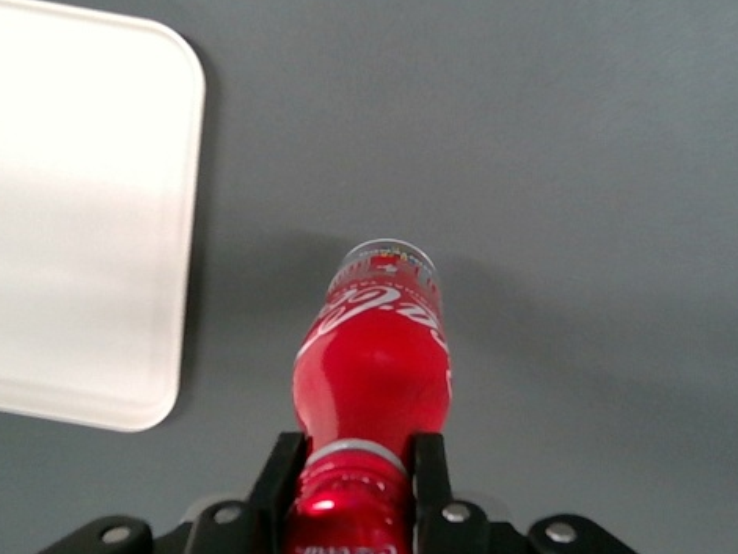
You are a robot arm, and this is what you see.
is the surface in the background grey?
Yes, the background surface is grey.
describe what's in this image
A black gripper is holding a red Coca-Cola bottle over a plain grey surface, with a pale rounded-corner tray on the left.
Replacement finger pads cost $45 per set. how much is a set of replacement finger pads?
$45 per set
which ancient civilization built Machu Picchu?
The Inca built Machu Picchu in the 15th century.
Distance of the tray near (21,190) from camera < 23 centimeters? Yes or no?
no
